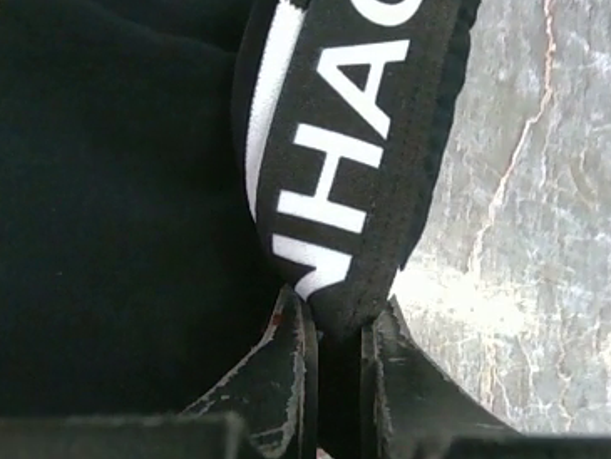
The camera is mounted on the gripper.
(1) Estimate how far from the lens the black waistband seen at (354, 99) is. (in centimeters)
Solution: The black waistband seen at (354, 99) sits about 12.1cm away.
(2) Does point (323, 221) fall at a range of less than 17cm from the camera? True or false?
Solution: True.
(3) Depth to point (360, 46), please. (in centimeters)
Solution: 12.2cm or so.
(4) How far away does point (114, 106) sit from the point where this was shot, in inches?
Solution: Somewhere near 5.4in.
